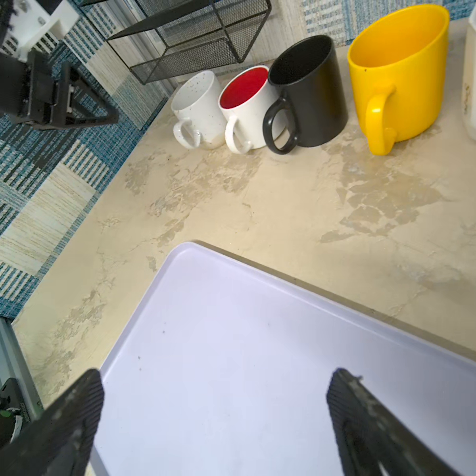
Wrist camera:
How far forward until the jaws are level with the handle at (380,134) in m? -> Around 0.206 metres to go.
How far across, left or right, is the black mug at (306,80) from the jaws in m? -> Maybe 0.106 metres to the right.
what's the in-plane offset to the handle at (380,134) from the tool tip's line
Measure in m. -> 0.161 metres to the right and 0.052 metres up, then it's aligned.
Estimate the left/right move needed to align the gripper with the speckled white mug at (194,106). Measure in m. -> 0.028 metres to the left, roughly.
What forward advance puts the fingertips level with the speckled white mug at (194,106) in m? -> About 0.410 metres, forward only.
0.6 metres forward along the gripper axis — would that still leave it short of the black mug at (306,80)? -> No
